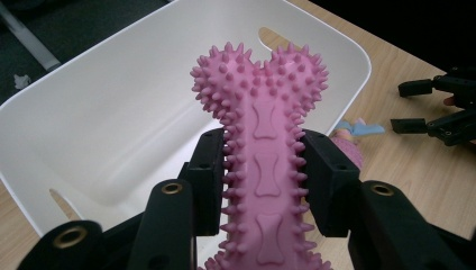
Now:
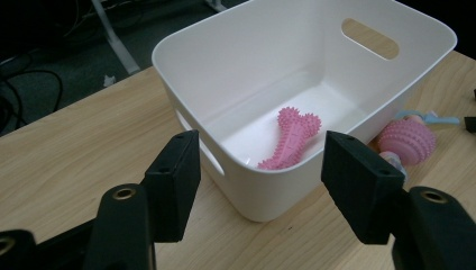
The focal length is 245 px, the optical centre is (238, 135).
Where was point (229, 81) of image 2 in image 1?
[134, 117]
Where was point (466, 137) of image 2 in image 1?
[392, 138]
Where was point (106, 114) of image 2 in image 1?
out of view
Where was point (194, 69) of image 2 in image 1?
[75, 122]
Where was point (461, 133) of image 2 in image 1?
[388, 134]
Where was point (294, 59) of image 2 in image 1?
hidden
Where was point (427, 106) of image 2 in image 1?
[356, 106]
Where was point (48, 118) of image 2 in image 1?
out of view
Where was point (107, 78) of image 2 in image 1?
[17, 77]
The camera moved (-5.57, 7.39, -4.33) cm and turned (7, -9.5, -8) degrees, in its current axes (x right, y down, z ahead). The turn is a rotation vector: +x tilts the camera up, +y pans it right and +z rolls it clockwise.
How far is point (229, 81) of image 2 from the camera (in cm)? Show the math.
Match in image 1: (134, 117)
Lens distortion: small
With the camera's turn undone = (134, 117) rotated by (-7, 9.5, 8) degrees = (181, 136)
Shift in y = 136 - 81 = 55 px
Pixels from centre = 136 - 135 = 1 px
Depth = (focal length · move down - pixels from centre · move ahead) / shift = (245 · 7.39 - 1 · (-4.33)) / 55 = (1810.55 - (-4.33)) / 55 = 1814.88 / 55 = 33.0 cm
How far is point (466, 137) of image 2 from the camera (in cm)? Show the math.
Match in image 1: (392, 138)
Lens distortion: small
With the camera's turn undone = (392, 138) rotated by (-7, 9.5, 8) degrees = (454, 198)
Shift in y = 198 - 137 = 61 px
Pixels from centre = 198 - 135 = 63 px
Depth = (focal length · move down - pixels from centre · move ahead) / shift = (245 · 7.39 - 63 · (-4.33)) / 61 = (1810.55 - (-272.79)) / 61 = 2083.34 / 61 = 34.2 cm
